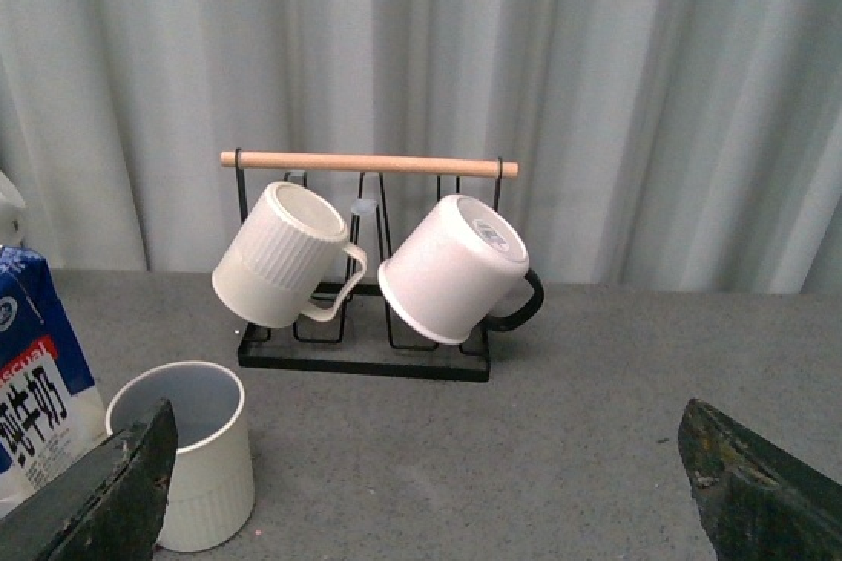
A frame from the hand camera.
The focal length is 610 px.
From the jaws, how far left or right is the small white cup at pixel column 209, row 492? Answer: left: 103 mm
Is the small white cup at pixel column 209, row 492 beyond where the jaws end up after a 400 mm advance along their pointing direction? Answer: no
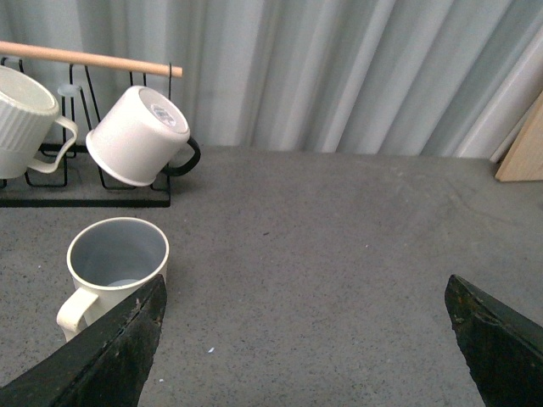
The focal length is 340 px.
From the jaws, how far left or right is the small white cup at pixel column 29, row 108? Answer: left: 254 mm
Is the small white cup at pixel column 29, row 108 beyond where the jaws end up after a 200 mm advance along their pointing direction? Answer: yes
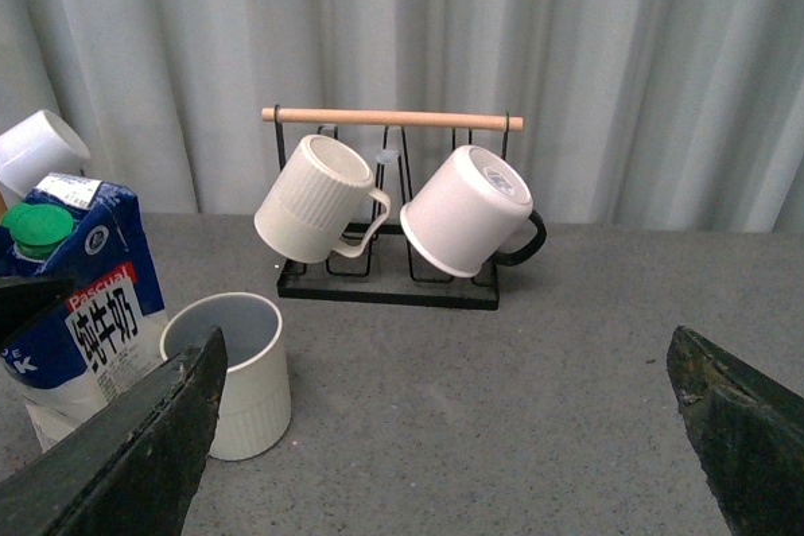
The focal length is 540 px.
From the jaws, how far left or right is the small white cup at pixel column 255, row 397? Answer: left: 103 mm
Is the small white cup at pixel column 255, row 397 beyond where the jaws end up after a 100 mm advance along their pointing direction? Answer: yes
